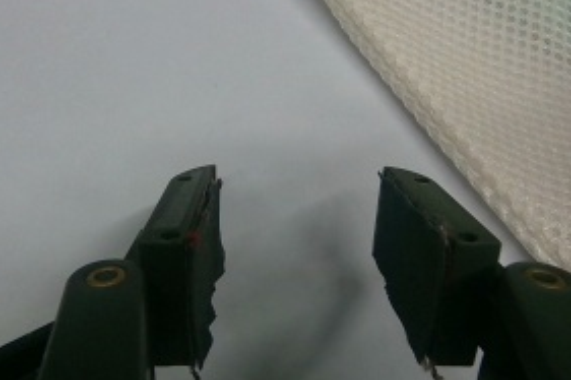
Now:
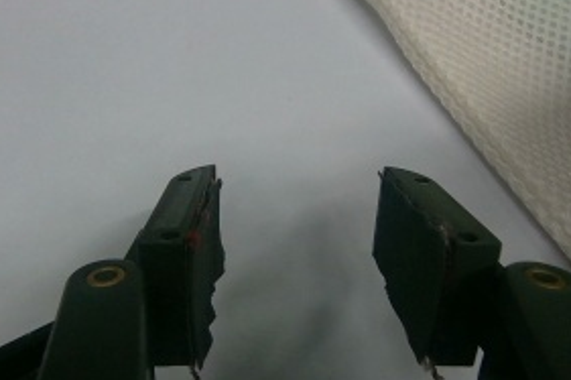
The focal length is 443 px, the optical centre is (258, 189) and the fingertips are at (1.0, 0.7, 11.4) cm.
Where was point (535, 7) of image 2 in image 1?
out of view
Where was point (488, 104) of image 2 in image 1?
[442, 87]
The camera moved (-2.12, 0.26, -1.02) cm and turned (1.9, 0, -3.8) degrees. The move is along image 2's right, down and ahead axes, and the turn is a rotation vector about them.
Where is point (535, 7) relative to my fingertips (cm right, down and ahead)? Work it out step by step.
Match in image 1: out of view, so can't triangulate
Depth ~ 17.5 cm
Right of the camera ~ 11.1 cm
Down from the camera ~ -7.3 cm
From the fingertips = (right, down, depth) - fingertips = (11.1, -7.3, 17.5) - (1.0, 0.7, 11.4) = (10.1, -8.0, 6.1) cm
Would closing now pinch that exact spot? no
